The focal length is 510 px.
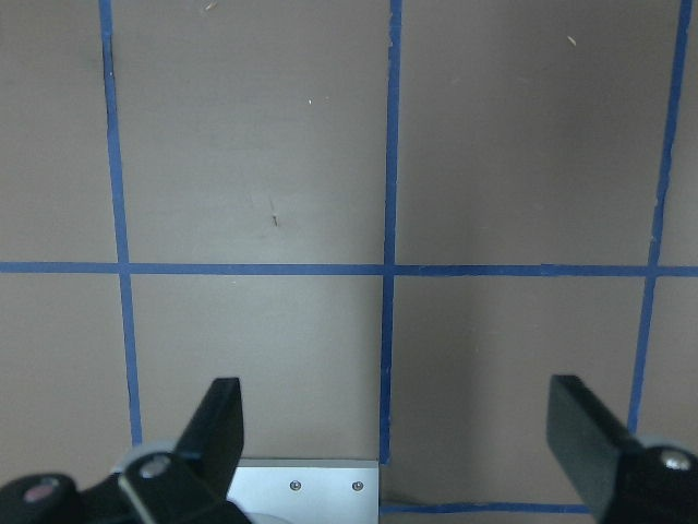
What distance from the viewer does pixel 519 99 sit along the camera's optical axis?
1.419ft

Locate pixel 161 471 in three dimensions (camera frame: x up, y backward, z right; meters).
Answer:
(-0.040, -0.097, -0.037)

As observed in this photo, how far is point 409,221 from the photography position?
45.3 cm

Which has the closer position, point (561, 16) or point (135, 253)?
point (561, 16)

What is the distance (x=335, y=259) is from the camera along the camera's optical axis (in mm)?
461

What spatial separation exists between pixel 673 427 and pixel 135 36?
1.990ft

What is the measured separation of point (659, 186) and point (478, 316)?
19.5 centimetres

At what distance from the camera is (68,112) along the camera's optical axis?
1.425 ft

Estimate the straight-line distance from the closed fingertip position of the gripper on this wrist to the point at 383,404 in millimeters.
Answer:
345

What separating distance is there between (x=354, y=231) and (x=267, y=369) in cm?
15.5

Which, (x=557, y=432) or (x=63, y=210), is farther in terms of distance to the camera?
(x=63, y=210)

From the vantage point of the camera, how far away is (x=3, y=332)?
47.5cm

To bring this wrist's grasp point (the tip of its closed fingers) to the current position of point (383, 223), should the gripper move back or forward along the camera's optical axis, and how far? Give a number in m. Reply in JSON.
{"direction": "forward", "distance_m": 0.295}

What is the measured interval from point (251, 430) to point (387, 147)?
0.30 metres

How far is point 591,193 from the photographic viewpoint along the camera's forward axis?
449 millimetres

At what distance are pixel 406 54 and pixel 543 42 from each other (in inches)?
4.51

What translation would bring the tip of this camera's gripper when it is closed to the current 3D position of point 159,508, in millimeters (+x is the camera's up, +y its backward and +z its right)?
(-3, 73, -45)

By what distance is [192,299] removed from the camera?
0.47 meters

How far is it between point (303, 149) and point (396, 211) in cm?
9.7

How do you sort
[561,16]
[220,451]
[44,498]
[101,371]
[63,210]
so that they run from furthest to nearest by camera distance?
[101,371] → [63,210] → [561,16] → [220,451] → [44,498]

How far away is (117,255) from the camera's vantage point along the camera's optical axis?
0.46m

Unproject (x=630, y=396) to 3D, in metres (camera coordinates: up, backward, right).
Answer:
(-0.131, -0.488, 0.261)

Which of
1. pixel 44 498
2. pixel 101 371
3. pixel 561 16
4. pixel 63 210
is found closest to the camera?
pixel 44 498

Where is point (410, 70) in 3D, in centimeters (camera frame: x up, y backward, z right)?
(15.9, -42.8, 4.4)

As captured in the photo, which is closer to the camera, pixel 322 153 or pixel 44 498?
pixel 44 498

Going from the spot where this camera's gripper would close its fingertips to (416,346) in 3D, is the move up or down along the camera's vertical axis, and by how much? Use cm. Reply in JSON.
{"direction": "down", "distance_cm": 4.2}

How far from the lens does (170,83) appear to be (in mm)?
430
